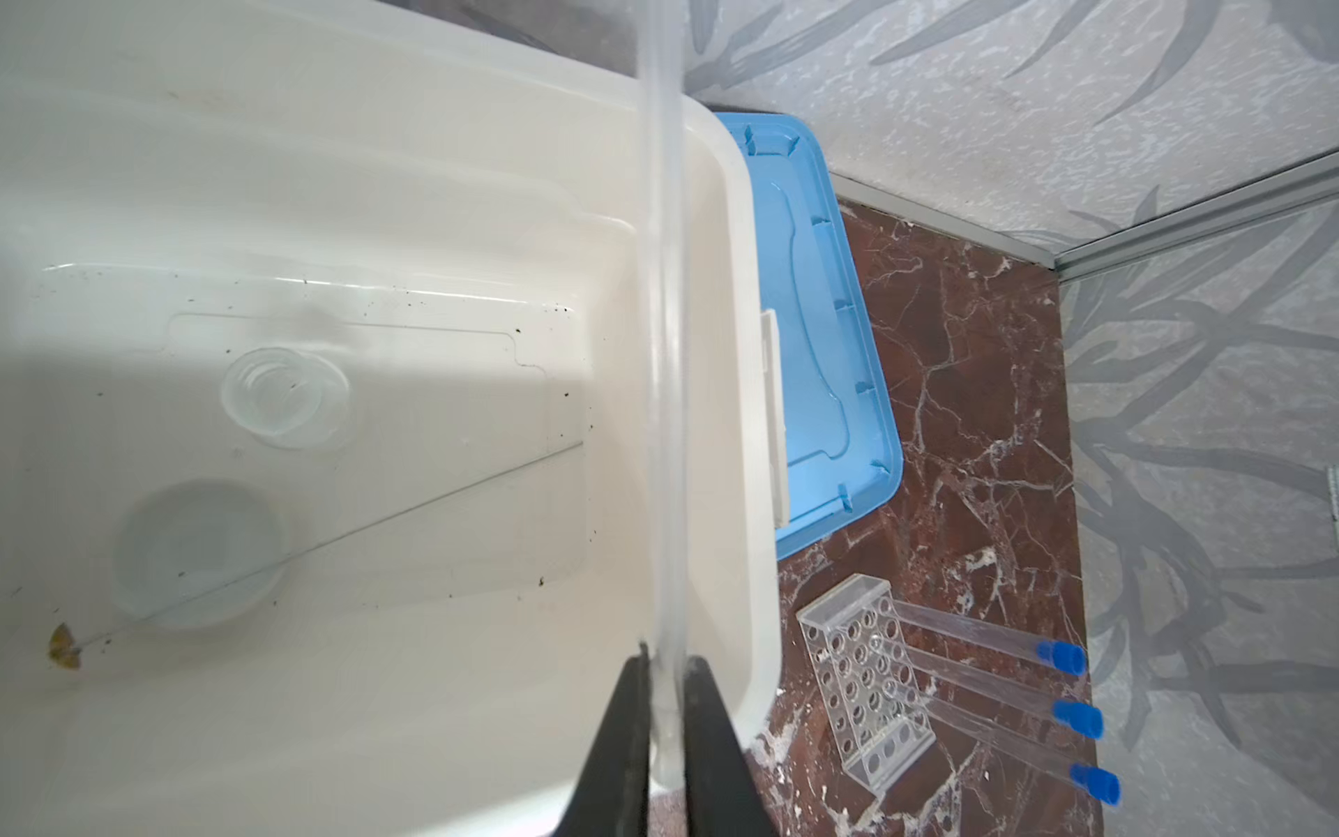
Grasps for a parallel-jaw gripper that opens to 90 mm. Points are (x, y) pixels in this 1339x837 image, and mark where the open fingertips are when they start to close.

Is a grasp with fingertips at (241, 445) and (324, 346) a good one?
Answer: Yes

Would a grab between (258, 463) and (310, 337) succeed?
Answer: Yes

